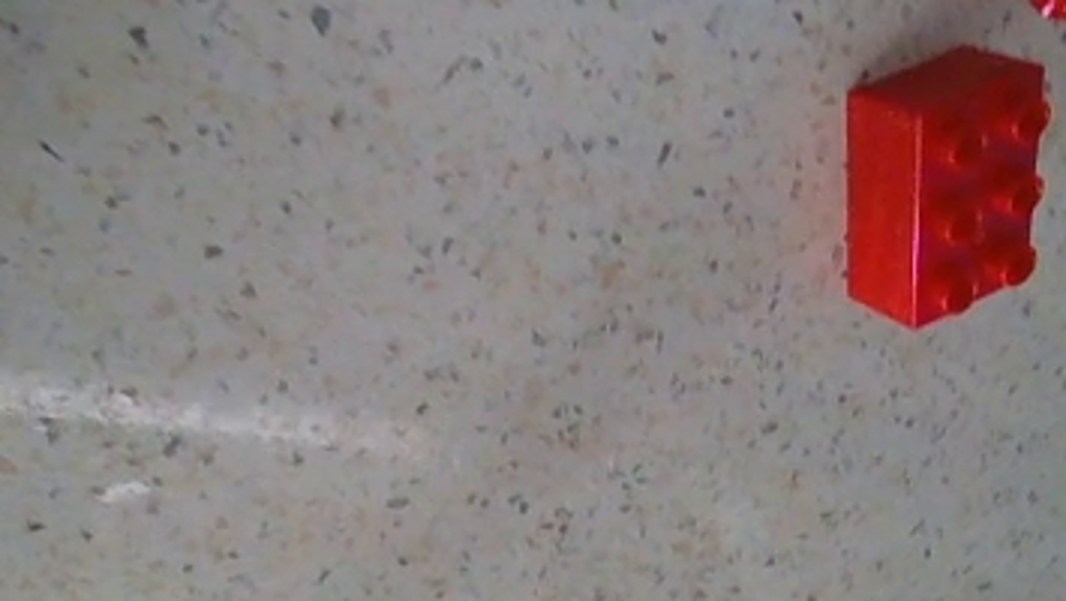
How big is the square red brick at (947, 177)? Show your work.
True size ≈ 5.3 cm
Edge pixels: (947, 52), (947, 317)
Size in the image = 317 − 52 = 265 px
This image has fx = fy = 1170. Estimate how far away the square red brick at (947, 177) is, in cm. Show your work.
Distance = focal length × true size ÷ size in the image = 1170 × 5.3 ÷ 265 = 23.4 cm
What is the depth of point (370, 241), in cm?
19.8
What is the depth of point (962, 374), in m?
0.282
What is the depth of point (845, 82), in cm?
22.8
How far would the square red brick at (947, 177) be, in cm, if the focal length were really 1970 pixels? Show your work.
Distance = focal length × true size ÷ size in the image = 1970 × 5.3 ÷ 265 = 39.4 cm
